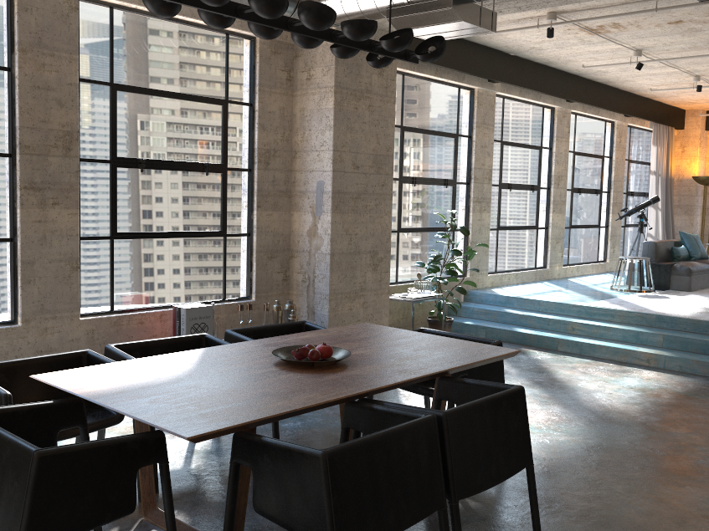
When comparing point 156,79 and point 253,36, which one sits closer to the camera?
point 156,79

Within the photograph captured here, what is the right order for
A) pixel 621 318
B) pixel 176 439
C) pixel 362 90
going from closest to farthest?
pixel 176 439
pixel 362 90
pixel 621 318

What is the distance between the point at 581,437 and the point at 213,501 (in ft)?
8.73

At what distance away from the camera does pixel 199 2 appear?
340 cm

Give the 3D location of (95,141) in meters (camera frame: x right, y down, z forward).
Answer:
(-2.08, -1.00, 6.05)

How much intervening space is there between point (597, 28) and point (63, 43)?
5.71 meters

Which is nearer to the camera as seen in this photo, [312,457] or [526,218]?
[312,457]

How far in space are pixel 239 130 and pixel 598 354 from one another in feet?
14.6

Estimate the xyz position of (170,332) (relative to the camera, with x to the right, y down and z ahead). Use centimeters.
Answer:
(-163, 59, 664)

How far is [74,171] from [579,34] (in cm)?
594

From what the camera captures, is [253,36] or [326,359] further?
[253,36]

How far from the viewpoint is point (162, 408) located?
313 centimetres

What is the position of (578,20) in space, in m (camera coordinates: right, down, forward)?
(2.35, -2.56, 7.67)

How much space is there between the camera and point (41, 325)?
579 cm

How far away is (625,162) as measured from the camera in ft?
44.8

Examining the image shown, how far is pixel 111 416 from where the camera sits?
4.09 metres

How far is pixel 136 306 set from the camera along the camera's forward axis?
645 centimetres

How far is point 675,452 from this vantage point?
4.96m

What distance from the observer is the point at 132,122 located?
628cm

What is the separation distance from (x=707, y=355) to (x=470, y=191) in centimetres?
375

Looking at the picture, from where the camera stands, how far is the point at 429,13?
5790 mm

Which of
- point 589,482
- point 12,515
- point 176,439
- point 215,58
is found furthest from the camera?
point 215,58

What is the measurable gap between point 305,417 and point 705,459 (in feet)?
9.19
